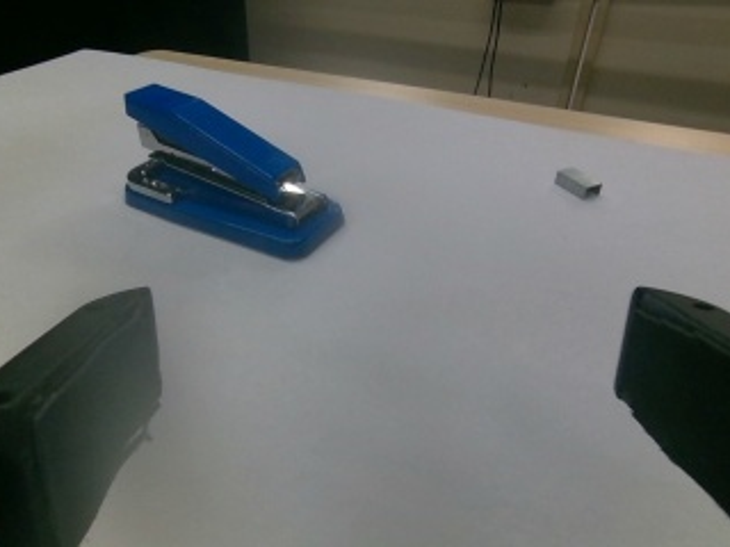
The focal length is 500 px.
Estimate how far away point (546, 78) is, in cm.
135.3
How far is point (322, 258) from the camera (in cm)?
25.1
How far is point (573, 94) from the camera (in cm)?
134.7
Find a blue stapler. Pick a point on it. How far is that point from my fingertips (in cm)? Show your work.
Where the fingertips would meet: pixel (380, 301), depth ≈ 11.2 cm
Blue stapler: pixel (215, 181), depth ≈ 27.0 cm
Forward = object depth - fingertip depth = 27.0 - 11.2 = 15.8 cm
Right of the fingertips ≈ -7.7 cm
Down from the fingertips ≈ -5.6 cm
Distance = √(forward² + right² + down²) = √(15.8² + (-7.7)² + (-5.6)²) = 18.4 cm
